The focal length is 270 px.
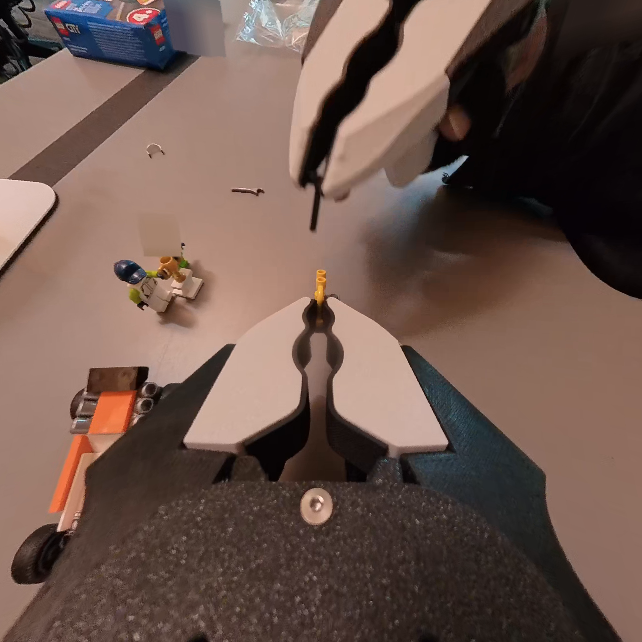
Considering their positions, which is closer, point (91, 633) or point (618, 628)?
point (91, 633)

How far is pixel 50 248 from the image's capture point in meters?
0.214

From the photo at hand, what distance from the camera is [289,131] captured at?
28.5cm

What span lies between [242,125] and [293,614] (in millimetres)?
366

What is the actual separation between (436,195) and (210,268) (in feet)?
0.677

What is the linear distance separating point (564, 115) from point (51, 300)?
0.371 m

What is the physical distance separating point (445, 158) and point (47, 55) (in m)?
2.633

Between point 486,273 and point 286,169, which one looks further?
point 286,169

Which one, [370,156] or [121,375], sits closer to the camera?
[370,156]

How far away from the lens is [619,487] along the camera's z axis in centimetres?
14.3

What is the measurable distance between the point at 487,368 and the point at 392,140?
0.145 metres

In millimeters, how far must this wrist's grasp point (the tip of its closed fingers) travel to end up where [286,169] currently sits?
181

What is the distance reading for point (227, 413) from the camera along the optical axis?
70 millimetres

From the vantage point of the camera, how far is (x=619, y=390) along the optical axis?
0.542 feet

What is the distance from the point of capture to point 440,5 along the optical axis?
0.329ft

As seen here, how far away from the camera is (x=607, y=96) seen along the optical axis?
163 mm

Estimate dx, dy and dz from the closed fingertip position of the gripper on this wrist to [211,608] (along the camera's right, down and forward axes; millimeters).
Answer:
(-14, 50, -105)

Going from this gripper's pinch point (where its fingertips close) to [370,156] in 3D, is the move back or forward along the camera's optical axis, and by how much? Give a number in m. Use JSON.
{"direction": "back", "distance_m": 0.043}

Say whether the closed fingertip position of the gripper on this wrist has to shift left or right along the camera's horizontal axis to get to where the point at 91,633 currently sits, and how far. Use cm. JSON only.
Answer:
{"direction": "left", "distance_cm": 2.9}

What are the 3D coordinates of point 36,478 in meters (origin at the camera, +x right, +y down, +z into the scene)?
(-0.152, 0.084, 0.144)

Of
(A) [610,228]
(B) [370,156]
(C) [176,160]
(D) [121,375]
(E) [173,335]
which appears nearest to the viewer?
(B) [370,156]

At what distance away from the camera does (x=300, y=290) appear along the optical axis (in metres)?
0.198

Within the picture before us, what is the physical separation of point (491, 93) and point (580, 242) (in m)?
0.166

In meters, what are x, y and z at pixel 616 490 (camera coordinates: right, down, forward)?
(0.156, 0.089, 0.142)

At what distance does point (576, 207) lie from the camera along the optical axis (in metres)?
0.214

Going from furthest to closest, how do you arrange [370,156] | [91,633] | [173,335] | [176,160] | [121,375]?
[176,160]
[173,335]
[121,375]
[370,156]
[91,633]

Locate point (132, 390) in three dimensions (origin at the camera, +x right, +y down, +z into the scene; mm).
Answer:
(-95, 35, 135)
